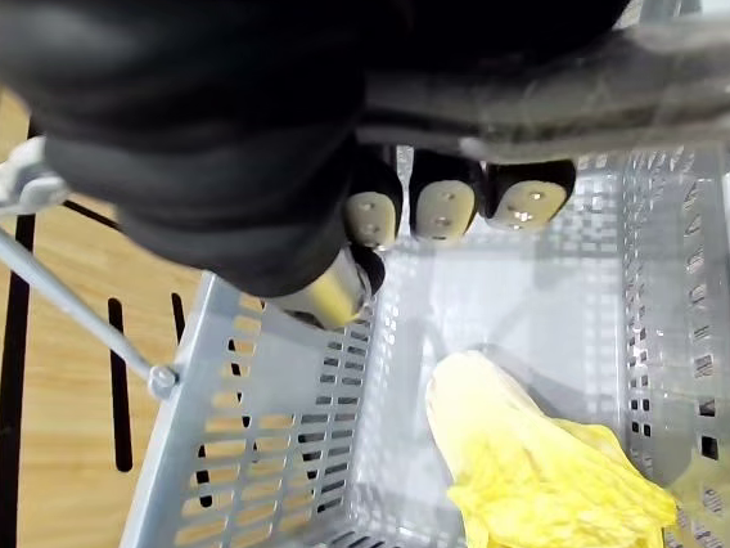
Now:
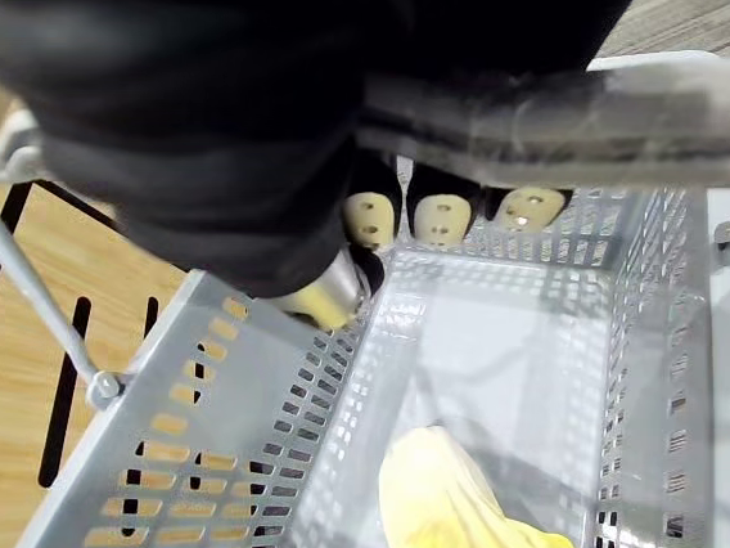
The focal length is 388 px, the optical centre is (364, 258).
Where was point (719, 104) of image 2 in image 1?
moved
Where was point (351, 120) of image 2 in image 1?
on the gripper
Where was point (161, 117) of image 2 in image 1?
on the gripper
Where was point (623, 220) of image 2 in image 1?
hidden
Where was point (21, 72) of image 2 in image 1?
on the gripper
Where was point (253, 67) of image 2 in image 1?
on the gripper
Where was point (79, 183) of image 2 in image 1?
on the gripper
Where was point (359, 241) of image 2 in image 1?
on the gripper
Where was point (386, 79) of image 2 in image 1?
on the gripper
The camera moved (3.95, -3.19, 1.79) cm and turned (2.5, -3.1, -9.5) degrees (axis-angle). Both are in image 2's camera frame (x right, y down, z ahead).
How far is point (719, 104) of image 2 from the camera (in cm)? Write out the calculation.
In image 1: it moved, so can't triangulate
Depth ≈ 4.8 cm
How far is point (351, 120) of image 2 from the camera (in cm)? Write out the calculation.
In image 1: it moves with the camera, so can't triangulate
Depth ≈ 6.3 cm
